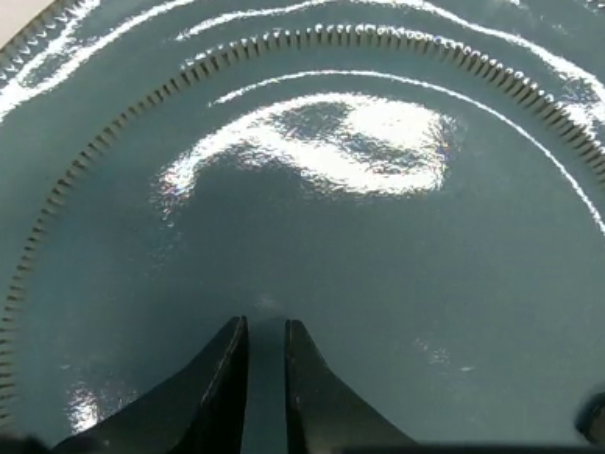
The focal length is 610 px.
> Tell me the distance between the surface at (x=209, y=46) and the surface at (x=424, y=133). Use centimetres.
5.3 cm.
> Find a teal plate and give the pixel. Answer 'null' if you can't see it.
(x=337, y=237)
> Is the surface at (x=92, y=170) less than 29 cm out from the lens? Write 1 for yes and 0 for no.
1
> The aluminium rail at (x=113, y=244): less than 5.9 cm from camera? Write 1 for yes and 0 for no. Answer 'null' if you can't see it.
null
